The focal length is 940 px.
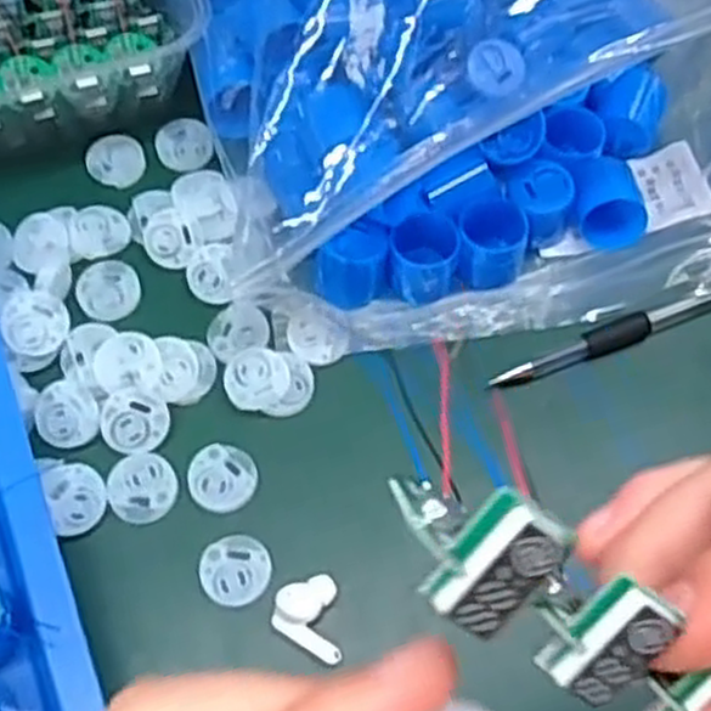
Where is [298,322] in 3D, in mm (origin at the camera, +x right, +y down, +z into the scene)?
(-24, -15, 401)

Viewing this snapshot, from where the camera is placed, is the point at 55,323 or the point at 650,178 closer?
the point at 55,323

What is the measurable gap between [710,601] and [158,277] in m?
0.316

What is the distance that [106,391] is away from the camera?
37.8 centimetres

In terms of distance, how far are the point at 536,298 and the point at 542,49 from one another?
0.123 meters

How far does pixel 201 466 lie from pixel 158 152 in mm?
157

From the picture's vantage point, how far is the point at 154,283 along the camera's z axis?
1.352 feet

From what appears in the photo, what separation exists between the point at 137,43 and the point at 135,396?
16.3 centimetres

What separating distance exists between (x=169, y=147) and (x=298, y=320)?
0.368 feet

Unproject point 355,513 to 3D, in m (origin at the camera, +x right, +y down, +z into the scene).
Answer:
(0.000, 0.164, 1.016)

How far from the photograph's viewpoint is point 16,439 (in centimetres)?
35.2

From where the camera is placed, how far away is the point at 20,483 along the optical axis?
1.133 ft

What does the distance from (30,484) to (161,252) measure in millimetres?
118

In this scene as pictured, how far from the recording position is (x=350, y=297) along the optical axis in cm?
40.2

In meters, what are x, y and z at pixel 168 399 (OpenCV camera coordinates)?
(-0.075, 0.017, 0.383)

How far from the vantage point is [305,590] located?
0.352 metres

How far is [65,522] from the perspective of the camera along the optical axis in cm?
36.4

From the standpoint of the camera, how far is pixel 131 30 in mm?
419

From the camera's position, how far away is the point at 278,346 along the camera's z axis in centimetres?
39.9
